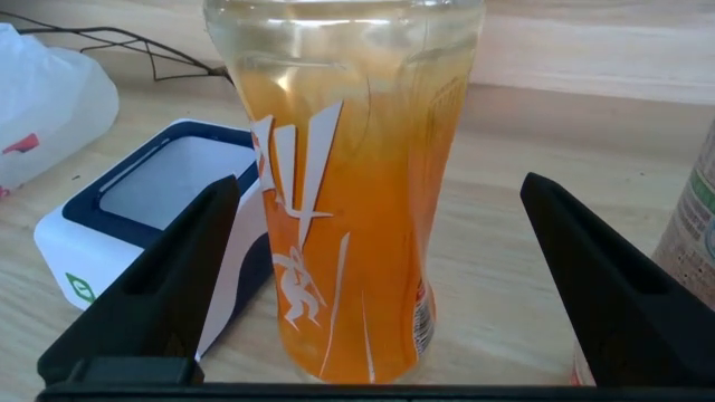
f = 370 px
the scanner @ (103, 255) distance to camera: 162 mm
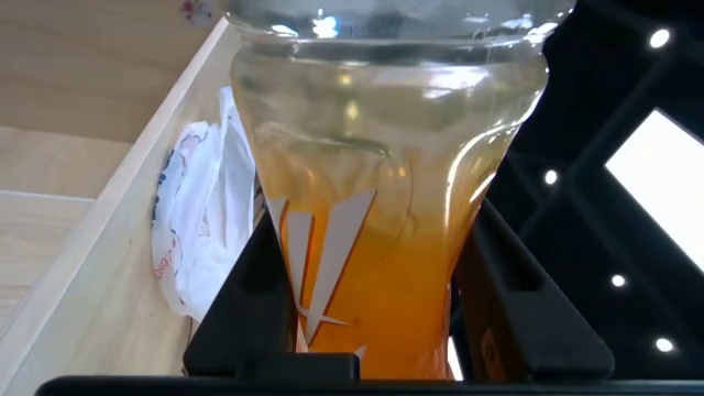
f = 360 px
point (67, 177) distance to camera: 823 mm
